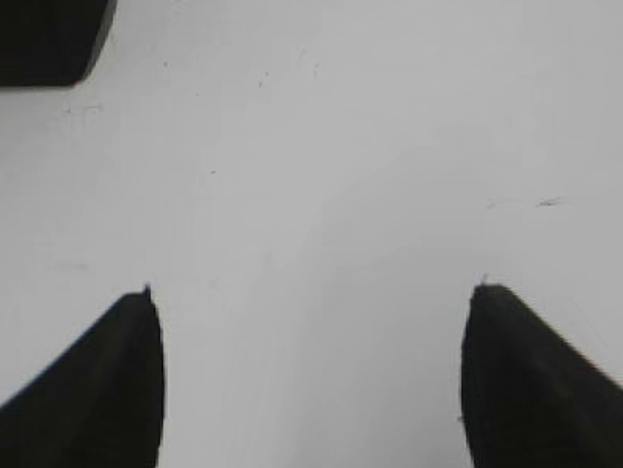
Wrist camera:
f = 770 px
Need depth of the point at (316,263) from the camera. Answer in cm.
The range from the camera to the point at (316,263) is 37.0 centimeters.
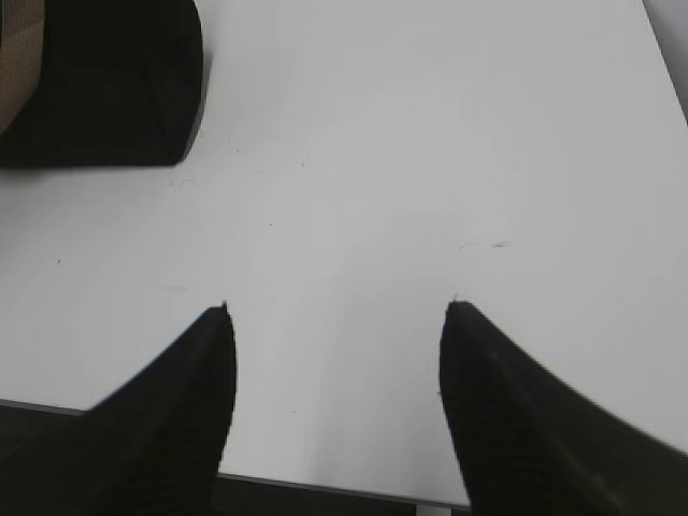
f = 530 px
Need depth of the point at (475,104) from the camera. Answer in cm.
The range from the camera to the point at (475,104) is 46.2 centimeters.
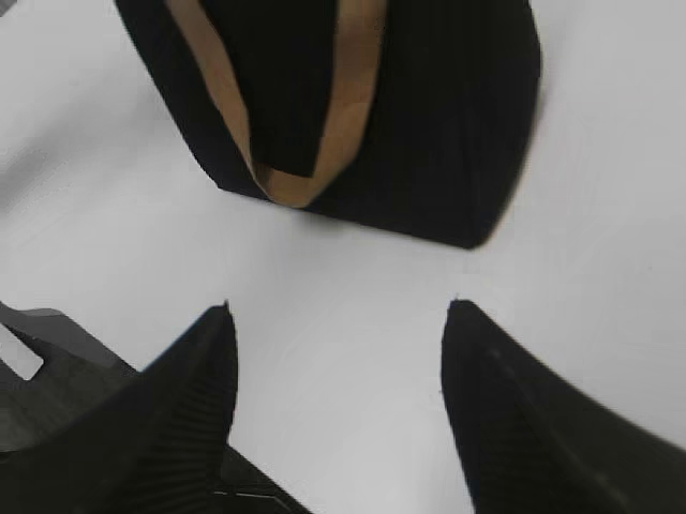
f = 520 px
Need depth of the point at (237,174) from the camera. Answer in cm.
The range from the camera to the point at (237,174) is 41.1 centimeters.
